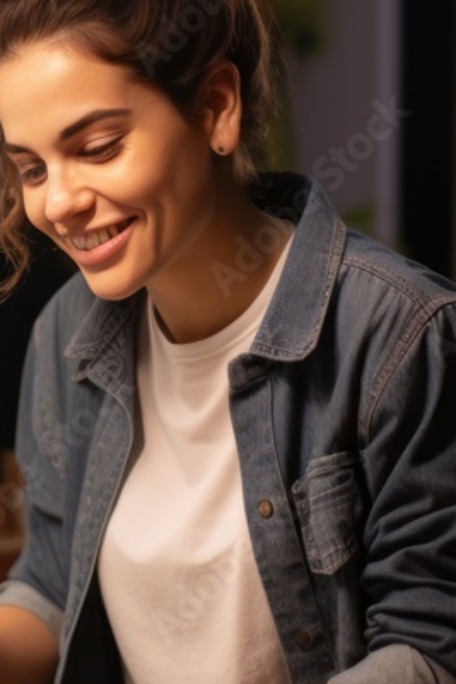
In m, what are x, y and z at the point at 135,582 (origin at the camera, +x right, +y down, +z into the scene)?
(-0.08, 0.22, 1.77)

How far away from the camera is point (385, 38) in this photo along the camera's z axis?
5.21 meters

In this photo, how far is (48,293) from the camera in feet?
15.8

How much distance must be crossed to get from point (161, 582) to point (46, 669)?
0.19 meters

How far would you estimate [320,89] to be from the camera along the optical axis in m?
5.27

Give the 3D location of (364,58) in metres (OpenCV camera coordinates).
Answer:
(0.37, -0.76, 5.20)

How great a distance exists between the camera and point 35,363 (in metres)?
1.99

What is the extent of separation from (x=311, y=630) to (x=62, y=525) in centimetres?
36

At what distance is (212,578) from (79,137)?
1.33 feet

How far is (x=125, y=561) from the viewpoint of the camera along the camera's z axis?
5.83 feet

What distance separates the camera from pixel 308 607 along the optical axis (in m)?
1.66

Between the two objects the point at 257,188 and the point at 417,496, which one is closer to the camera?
the point at 417,496

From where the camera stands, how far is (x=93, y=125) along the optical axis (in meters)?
1.68

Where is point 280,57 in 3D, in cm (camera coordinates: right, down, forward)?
(5, -29, 197)

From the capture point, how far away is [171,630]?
176cm

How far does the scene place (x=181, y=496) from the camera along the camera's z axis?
5.81ft

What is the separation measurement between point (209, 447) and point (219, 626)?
162 millimetres

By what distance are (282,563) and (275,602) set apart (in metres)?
0.04

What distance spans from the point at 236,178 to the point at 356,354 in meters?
0.25
